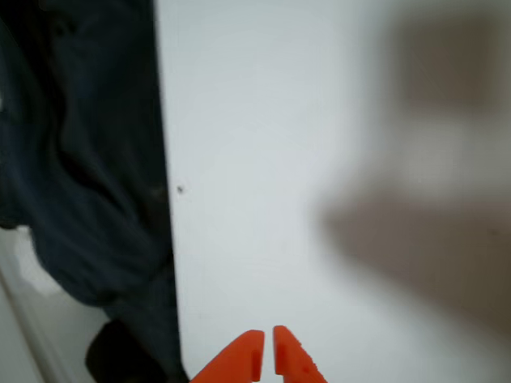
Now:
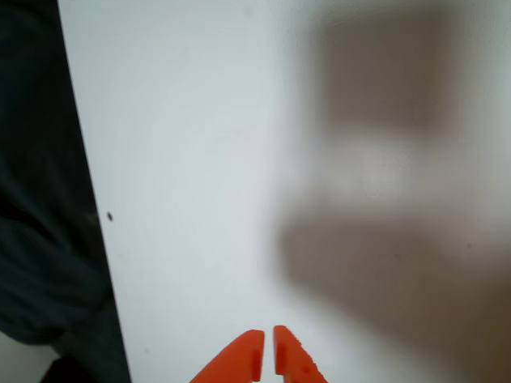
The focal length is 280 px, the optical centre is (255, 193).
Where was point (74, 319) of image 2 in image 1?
[129, 285]
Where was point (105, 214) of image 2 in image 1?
[175, 186]
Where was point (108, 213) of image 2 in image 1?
[178, 186]
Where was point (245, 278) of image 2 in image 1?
[307, 252]
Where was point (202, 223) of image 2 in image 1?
[270, 197]
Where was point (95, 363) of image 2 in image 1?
[141, 329]
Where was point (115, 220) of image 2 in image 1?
[185, 192]
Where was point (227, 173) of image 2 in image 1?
[302, 150]
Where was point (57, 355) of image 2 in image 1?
[108, 319]
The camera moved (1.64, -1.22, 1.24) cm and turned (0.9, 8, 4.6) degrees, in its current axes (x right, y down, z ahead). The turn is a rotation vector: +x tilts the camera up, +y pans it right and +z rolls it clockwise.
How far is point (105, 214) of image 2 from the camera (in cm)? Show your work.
In image 1: (175, 186)
Lens distortion: small
With the camera's turn undone = (175, 186) rotated by (-0.9, -8, -4.6) degrees = (131, 199)
Disparity in x = 131 - 105 = 26 px
Pixels from centre = 131 - 255 = -124 px
Depth = (focal length * move right - pixels from centre * move ahead) / disparity = (280 * 1.64 - (-124) * 1.24) / 26 = (459.2 - (-153.76)) / 26 = 612.96 / 26 = 23.6 cm
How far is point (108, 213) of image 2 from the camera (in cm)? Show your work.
In image 1: (178, 186)
Lens distortion: small
With the camera's turn undone = (178, 186) rotated by (-0.9, -8, -4.6) degrees = (134, 198)
Disparity in x = 134 - 108 = 26 px
Pixels from centre = 134 - 255 = -121 px
Depth = (focal length * move right - pixels from centre * move ahead) / disparity = (280 * 1.64 - (-121) * 1.24) / 26 = (459.2 - (-150.04)) / 26 = 609.24 / 26 = 23.4 cm
